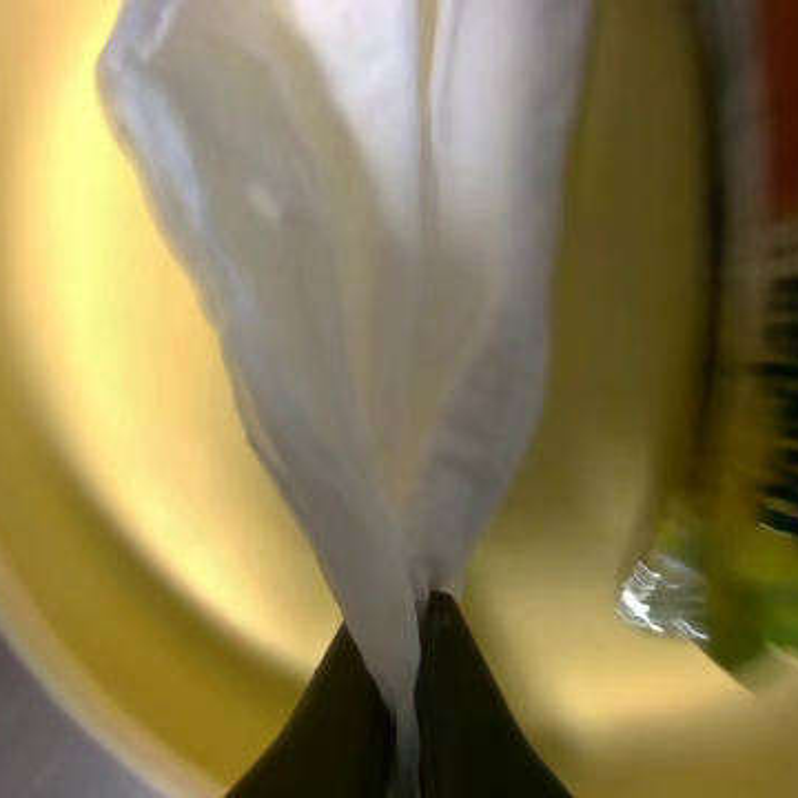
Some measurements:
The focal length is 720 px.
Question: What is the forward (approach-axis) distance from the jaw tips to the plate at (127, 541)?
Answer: 0.030 m in the pointing direction.

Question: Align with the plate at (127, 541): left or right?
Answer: My answer: left.

